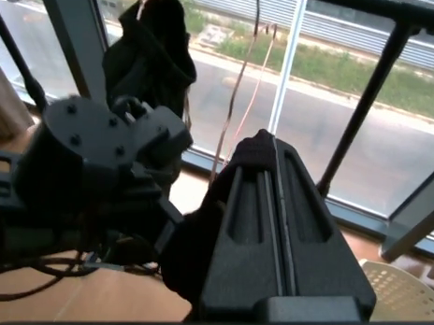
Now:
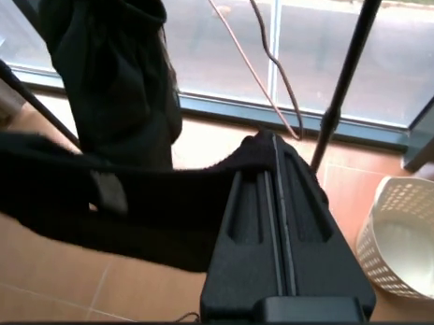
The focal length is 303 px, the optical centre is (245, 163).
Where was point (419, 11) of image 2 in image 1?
[405, 118]
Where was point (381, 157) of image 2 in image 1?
[361, 241]
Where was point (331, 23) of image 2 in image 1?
[329, 113]
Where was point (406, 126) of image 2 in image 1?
[386, 216]
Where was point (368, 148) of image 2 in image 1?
[349, 231]
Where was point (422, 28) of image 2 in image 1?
[406, 132]
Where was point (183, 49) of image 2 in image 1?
[195, 108]
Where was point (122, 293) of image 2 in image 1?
out of view
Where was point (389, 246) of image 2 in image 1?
out of view
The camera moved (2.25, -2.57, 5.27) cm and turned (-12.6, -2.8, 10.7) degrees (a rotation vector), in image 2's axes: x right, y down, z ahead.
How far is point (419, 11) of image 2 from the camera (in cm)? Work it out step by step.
Same point in image 1: (405, 118)
Lens distortion: small
Without the rotation = (405, 118) rotated by (12.6, 2.8, -10.7) degrees = (418, 10)
Disparity in x = 418 - 419 = -1 px, too small to triangulate
Depth: about 83.9 cm
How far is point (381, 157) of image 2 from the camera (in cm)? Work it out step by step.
Same point in image 1: (361, 241)
Lens distortion: small
Without the rotation = (361, 241) rotated by (12.6, 2.8, -10.7) degrees = (382, 150)
Disparity in y = 150 - 157 = -7 px, too small to triangulate
Depth: about 129.0 cm
